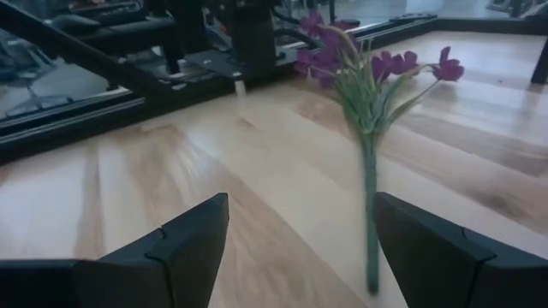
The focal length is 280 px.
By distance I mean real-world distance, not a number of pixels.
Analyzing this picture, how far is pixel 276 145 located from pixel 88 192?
143 millimetres

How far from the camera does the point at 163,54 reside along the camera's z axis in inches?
31.55

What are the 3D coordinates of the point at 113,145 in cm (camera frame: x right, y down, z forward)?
(-15.4, -1.0, 26.4)

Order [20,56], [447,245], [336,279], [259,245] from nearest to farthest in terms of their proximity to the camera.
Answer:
[447,245] < [336,279] < [259,245] < [20,56]

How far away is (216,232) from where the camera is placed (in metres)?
0.089

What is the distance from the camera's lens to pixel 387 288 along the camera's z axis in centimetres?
11.3

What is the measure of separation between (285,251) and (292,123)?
0.142 m

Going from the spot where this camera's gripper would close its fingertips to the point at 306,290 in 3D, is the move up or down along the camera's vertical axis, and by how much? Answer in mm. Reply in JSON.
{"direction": "down", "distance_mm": 38}

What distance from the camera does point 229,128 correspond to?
0.861 feet

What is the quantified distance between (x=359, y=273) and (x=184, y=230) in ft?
0.271

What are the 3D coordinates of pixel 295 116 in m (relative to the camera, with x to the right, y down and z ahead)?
(0.020, -0.037, 0.267)

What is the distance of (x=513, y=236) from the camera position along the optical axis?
0.126 metres

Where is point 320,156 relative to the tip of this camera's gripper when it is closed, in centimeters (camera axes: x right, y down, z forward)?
(2.2, -1.7, 9.3)

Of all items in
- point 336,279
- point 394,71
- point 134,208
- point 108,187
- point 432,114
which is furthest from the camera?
point 394,71

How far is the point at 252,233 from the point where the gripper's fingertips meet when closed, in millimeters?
50

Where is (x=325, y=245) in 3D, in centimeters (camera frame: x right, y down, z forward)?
(2.5, 4.4, 13.5)

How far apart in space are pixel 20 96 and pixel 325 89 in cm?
421.0

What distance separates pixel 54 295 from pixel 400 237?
85mm

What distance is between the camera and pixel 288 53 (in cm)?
37.8

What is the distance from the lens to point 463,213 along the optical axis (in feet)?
0.461

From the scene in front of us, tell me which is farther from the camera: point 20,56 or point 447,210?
point 20,56

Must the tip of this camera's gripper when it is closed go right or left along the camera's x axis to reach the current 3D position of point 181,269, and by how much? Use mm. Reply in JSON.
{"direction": "left", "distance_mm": 33}

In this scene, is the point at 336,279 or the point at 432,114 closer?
the point at 336,279

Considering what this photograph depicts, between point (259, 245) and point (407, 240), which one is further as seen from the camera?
point (259, 245)

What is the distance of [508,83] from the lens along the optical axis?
0.888 ft

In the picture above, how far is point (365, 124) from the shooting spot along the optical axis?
23.5 cm

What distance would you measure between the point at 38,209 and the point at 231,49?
0.272 metres
